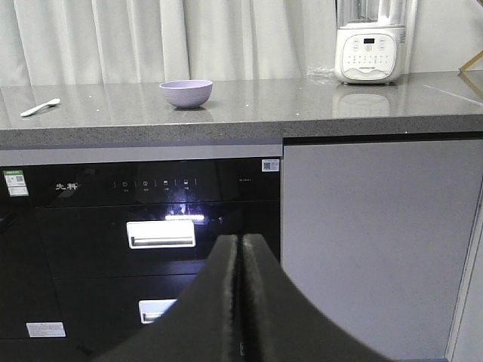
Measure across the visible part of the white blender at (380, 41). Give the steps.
Actual size: about 19.2 cm
Edge pixels: (337, 40), (405, 42)
Size in pixels = sqrt((405 - 337)^2 + (42 - 40)^2) = 68 px
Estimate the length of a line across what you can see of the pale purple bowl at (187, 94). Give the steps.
Actual size: about 11.1 cm
Edge pixels: (164, 94), (210, 94)
Size in pixels = 210 - 164 = 46 px
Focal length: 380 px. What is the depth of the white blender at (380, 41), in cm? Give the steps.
Depth = focal length * actual size / size in pixels = 380 * 19.2 / 68 = 107.3 cm
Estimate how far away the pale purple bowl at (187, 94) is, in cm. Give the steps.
Depth = focal length * actual size / size in pixels = 380 * 11.1 / 46 = 91.7 cm
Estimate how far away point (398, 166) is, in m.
0.850
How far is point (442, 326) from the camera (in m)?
1.029
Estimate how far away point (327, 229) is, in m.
0.917
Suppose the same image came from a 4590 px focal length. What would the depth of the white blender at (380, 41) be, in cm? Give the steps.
Depth = focal length * actual size / size in pixels = 4590 * 19.2 / 68 = 1296.0 cm
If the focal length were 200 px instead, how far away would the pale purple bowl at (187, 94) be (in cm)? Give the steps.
Depth = focal length * actual size / size in pixels = 200 * 11.1 / 46 = 48.3 cm
